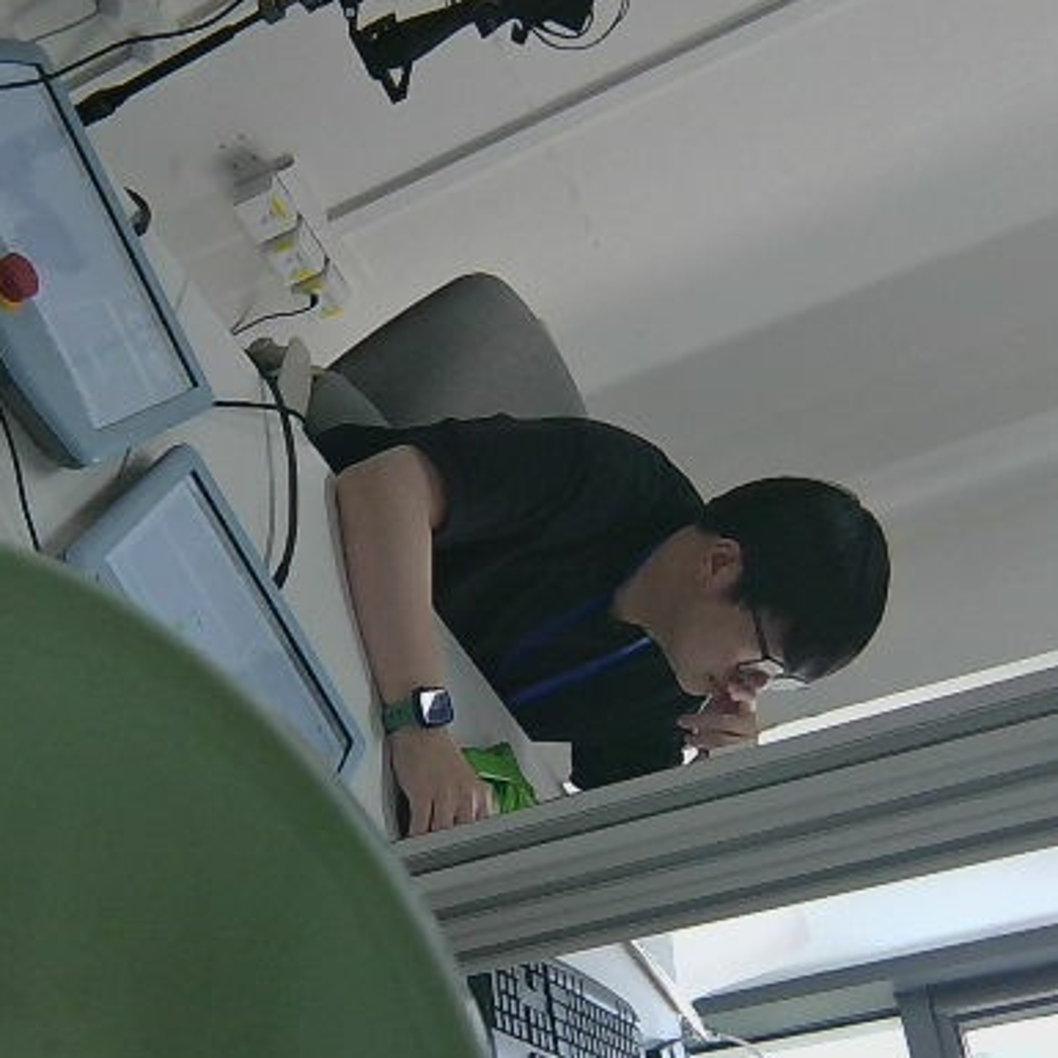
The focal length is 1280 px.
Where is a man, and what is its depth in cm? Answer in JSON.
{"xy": [630, 608], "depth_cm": 145.4}
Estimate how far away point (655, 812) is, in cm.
46.5
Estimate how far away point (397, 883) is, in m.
0.19
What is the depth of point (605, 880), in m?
0.47
